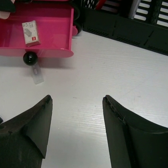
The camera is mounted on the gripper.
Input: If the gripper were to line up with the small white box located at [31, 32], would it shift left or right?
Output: left
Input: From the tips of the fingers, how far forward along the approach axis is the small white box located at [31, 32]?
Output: 21.4 cm
